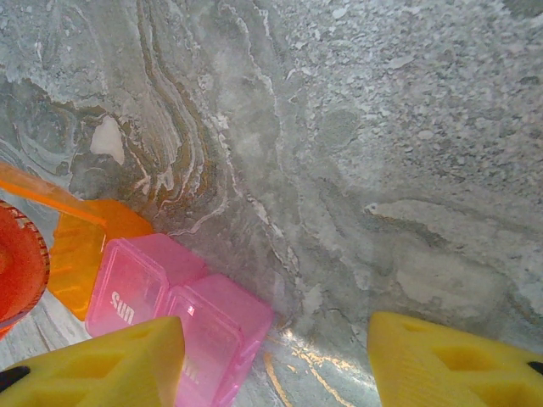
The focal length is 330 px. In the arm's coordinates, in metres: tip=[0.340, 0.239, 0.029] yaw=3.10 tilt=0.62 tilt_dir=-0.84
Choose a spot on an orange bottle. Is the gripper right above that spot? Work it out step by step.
Orange bottle: pixel (70, 280)
Spot straight below the gripper: (294, 314)
Offset right in the image ≈ -0.081 m
Offset up in the image ≈ 0.008 m
Image right, in the arm's axes = (cos(yaw), sin(yaw)) = (cos(3.10), sin(3.10)) = (-0.999, 0.042)
Image up, in the arm's axes = (-sin(yaw), cos(yaw)) = (-0.042, -0.999)
Move = offset right × image right + offset up × image up = -0.081 × (-0.999, 0.042) + 0.008 × (-0.042, -0.999) = (0.081, -0.011) m
Goal = tip + move = (0.340, 0.239) + (0.081, -0.011) = (0.421, 0.228) m
Distance to move = √(0.081² + (-0.011)²) = 0.082 m
Lined up (within 0.02 m)? 0.082 ≥ 0.02, so no
